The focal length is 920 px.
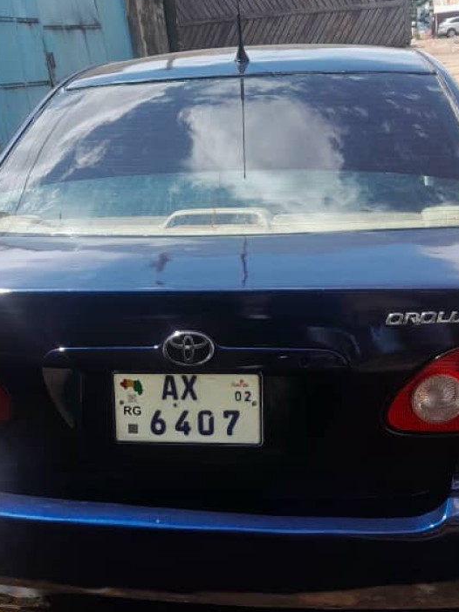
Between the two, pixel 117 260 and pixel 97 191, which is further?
pixel 97 191

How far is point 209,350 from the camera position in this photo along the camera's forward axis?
1.75 m

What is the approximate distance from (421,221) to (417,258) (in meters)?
0.33

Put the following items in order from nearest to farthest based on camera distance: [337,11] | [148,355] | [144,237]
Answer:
1. [148,355]
2. [144,237]
3. [337,11]

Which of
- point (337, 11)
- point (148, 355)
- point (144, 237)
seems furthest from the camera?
point (337, 11)

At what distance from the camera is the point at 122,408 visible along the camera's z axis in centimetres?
181

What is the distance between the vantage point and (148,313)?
1777 millimetres

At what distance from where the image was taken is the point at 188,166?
8.32 ft

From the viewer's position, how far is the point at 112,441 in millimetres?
1834

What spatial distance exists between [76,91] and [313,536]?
184 centimetres

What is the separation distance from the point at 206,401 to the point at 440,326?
0.47 m

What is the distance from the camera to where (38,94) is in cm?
1150

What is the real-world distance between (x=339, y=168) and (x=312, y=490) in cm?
99

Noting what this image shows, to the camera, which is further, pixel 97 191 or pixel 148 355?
pixel 97 191

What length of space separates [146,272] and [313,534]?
24.6 inches

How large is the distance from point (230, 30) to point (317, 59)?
15.7 metres

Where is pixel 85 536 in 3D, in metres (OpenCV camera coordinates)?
(-0.29, 0.46, 1.80)

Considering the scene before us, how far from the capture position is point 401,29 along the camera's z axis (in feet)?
64.4

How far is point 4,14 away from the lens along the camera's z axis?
1046 centimetres

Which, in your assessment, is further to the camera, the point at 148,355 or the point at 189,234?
the point at 189,234

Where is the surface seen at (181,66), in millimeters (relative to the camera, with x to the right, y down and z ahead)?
(-155, -763, 3003)

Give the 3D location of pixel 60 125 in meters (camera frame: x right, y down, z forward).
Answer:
(-0.52, -0.55, 2.83)

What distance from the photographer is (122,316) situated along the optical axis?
5.85 feet
